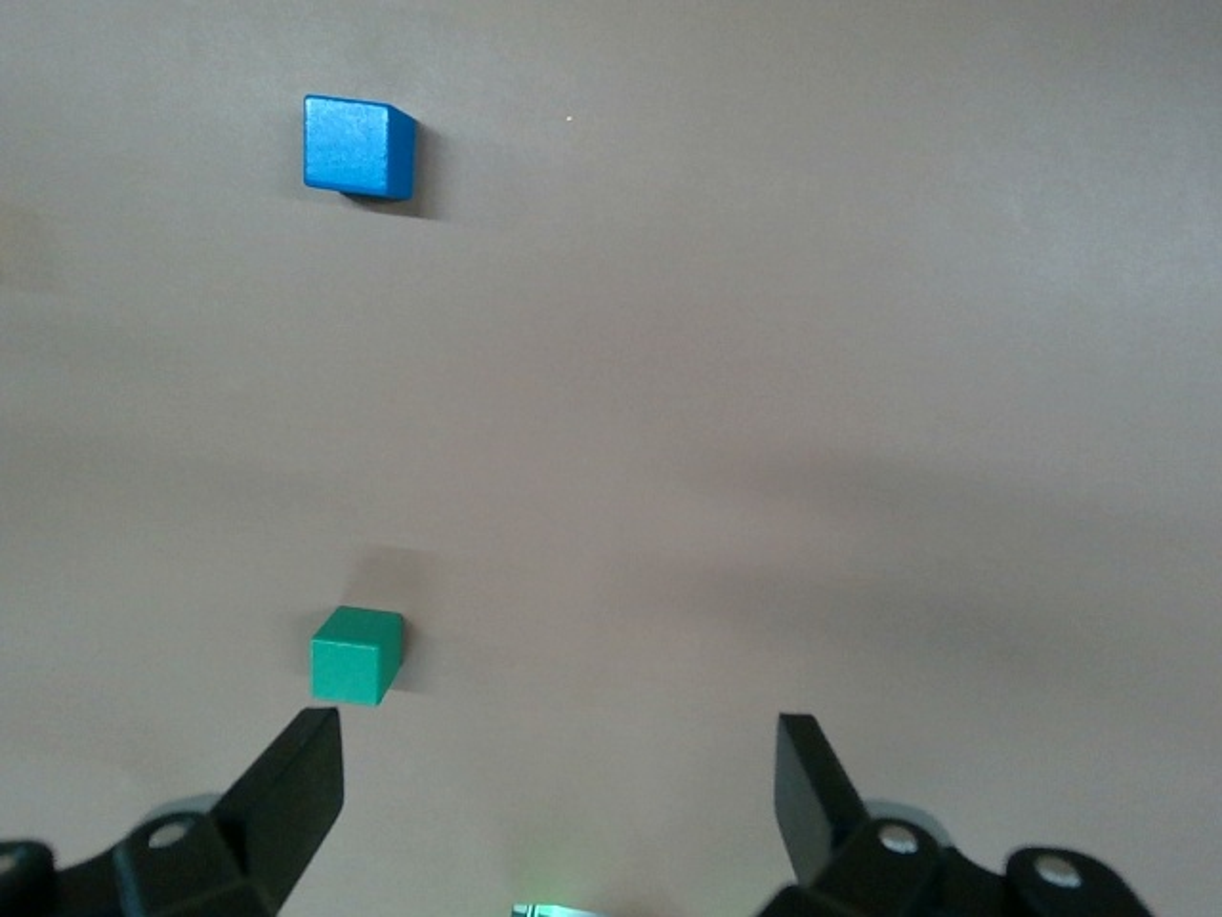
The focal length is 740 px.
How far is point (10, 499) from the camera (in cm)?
53.6
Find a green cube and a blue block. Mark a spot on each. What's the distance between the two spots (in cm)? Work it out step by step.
Green cube: pixel (358, 644), depth: about 50.7 cm
Blue block: pixel (358, 142), depth: about 41.7 cm
Offset across the image: about 30.9 cm
Depth offset = 50.7 - 41.7 = 9.0 cm
Total distance = sqrt(offset across the image^2 + depth offset^2) = sqrt(30.9^2 + 9.0^2) = 32.2 cm
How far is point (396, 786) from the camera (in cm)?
59.6
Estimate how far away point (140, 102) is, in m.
0.459
